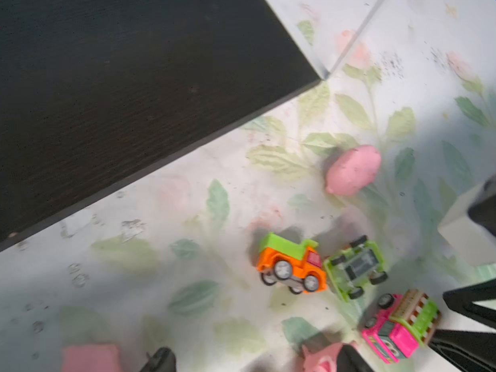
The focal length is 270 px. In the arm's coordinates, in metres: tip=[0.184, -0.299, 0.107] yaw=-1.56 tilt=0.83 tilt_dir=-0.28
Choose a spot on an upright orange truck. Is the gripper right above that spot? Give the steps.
Upright orange truck: pixel (291, 265)
Where the gripper would land: (213, 323)
Gap right in the image ≈ 0.045 m
Gap up in the image ≈ 0.034 m
Image right, in the arm's axes = (cos(yaw), sin(yaw)) = (cos(-1.56), sin(-1.56)) = (0.011, -1.000)
Image up, in the arm's axes = (-sin(yaw), cos(yaw)) = (1.000, 0.011)
Move = gap right * image right + gap up * image up = 0.045 * (0.011, -1.000) + 0.034 * (1.000, 0.011) = (0.034, -0.045) m
Target = tip + move = (0.184, -0.299) + (0.034, -0.045) = (0.218, -0.344) m
Length of the move = sqrt(0.034^2 + (-0.045)^2) = 0.056 m
Lined up (within 0.02 m)? 0.056 >= 0.02, so no
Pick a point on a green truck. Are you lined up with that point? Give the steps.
Green truck: pixel (357, 270)
Where the gripper would land: (213, 323)
Gap right in the image ≈ 0.092 m
Gap up in the image ≈ 0.031 m
Image right, in the arm's axes = (cos(yaw), sin(yaw)) = (cos(-1.56), sin(-1.56)) = (0.011, -1.000)
Image up, in the arm's axes = (-sin(yaw), cos(yaw)) = (1.000, 0.011)
Move = gap right * image right + gap up * image up = 0.092 * (0.011, -1.000) + 0.031 * (1.000, 0.011) = (0.032, -0.092) m
Target = tip + move = (0.184, -0.299) + (0.032, -0.092) = (0.216, -0.391) m
Length of the move = sqrt(0.032^2 + (-0.092)^2) = 0.097 m
Lined up (within 0.02 m)? 0.097 >= 0.02, so no
